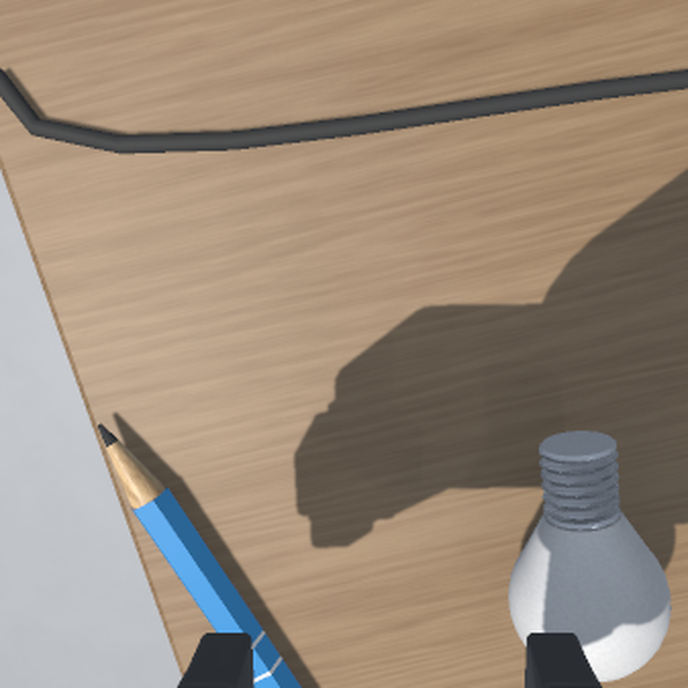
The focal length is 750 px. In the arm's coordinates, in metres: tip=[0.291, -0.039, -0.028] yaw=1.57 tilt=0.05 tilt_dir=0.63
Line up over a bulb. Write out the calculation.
Bulb: at (588, 562)
Spot straight below the gripper: (383, 551)
Error right in the picture ≈ 0.042 m
Error up in the picture ≈ 0.012 m
Picture right, in the arm's axes = (cos(yaw), sin(yaw)) = (cos(1.57), sin(1.57)) = (0.001, 1.000)
Picture up, in the arm's axes = (-sin(yaw), cos(yaw)) = (-1.000, 0.001)
Move = error right * picture right + error up * picture up = 0.042 * (0.001, 1.000) + 0.012 * (-1.000, 0.001) = (-0.012, 0.042) m
New position = tip + move = (0.291, -0.039) + (-0.012, 0.042) = (0.279, 0.003) m
Distance to move = sqrt((-0.012)^2 + 0.042^2) = 0.044 m
Lined up to begin with (within 0.02 m)? 0.044 >= 0.02, so no
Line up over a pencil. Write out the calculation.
Pencil: at (227, 613)
Spot straight below the gripper: (383, 551)
Error right in the picture ≈ -0.038 m
Error up in the picture ≈ -0.011 m
Picture right, in the arm's axes = (cos(yaw), sin(yaw)) = (cos(1.57), sin(1.57)) = (0.001, 1.000)
Picture up, in the arm's axes = (-sin(yaw), cos(yaw)) = (-1.000, 0.001)
Move = error right * picture right + error up * picture up = -0.038 * (0.001, 1.000) + (-0.011) * (-1.000, 0.001) = (0.011, -0.038) m
New position = tip + move = (0.291, -0.039) + (0.011, -0.038) = (0.302, -0.077) m
Distance to move = sqrt(0.011^2 + (-0.038)^2) = 0.040 m
Lined up to begin with (within 0.02 m)? 0.040 >= 0.02, so no
